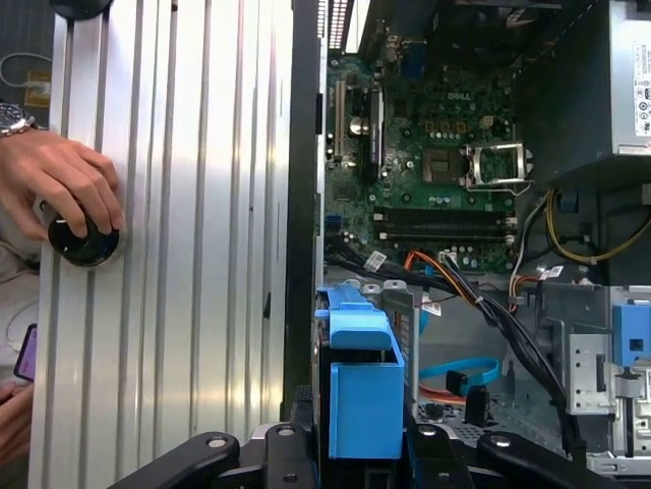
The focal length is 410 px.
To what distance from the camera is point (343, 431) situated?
0.111 m

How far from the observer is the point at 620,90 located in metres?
0.323

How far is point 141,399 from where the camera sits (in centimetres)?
44.9

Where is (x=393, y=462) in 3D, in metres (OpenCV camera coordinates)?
(0.020, 0.060, 0.113)

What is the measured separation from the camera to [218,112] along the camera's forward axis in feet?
1.550

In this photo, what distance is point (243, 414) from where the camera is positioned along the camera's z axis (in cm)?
45.3

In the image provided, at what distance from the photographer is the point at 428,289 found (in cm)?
40.7

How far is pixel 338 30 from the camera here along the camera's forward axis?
0.414m

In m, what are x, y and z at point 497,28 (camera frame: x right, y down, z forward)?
(0.155, -0.196, 0.354)

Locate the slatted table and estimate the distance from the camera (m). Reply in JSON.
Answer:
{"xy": [202, 256], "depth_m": 0.461}

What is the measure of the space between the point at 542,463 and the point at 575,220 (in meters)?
0.451

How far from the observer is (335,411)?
111mm

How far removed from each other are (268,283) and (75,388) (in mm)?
243

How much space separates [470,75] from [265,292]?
0.346 m

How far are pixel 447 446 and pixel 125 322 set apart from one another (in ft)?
1.421

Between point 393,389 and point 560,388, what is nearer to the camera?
point 393,389

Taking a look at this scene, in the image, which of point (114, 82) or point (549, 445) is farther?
point (114, 82)

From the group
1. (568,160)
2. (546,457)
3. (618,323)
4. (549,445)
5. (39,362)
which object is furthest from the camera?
(39,362)
